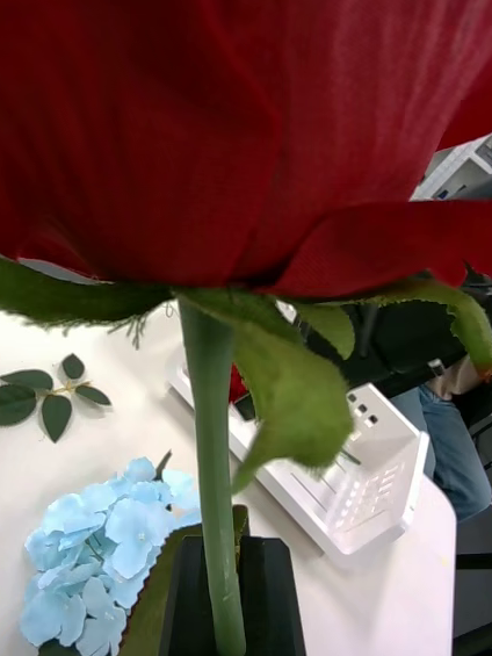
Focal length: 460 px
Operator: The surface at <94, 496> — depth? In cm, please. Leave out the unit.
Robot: 41.3
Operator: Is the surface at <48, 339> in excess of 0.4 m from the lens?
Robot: yep
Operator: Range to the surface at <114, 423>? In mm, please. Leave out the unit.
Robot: 549
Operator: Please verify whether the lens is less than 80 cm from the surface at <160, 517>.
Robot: yep
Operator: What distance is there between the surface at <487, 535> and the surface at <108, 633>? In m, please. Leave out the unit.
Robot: 2.715
